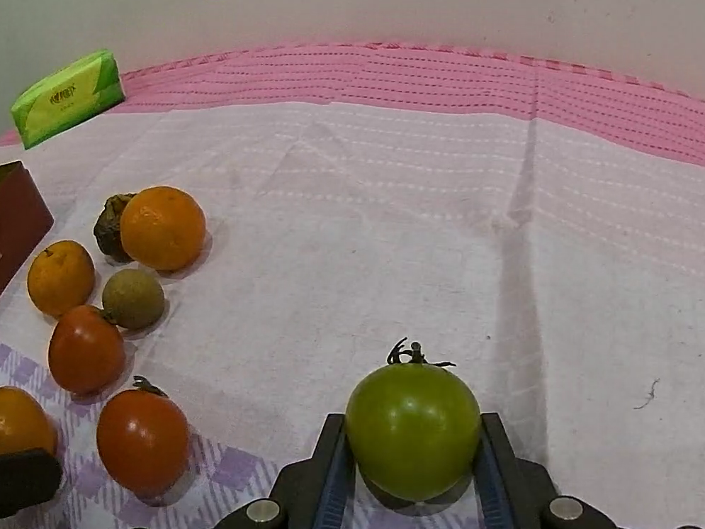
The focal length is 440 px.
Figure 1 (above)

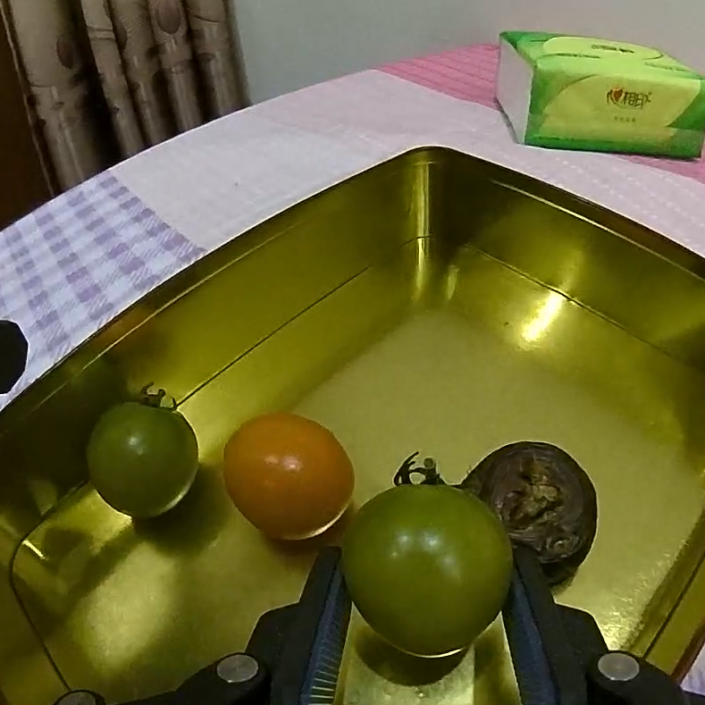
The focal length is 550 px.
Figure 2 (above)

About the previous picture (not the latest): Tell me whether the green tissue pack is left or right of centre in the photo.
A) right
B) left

B) left

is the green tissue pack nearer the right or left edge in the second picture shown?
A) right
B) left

A) right

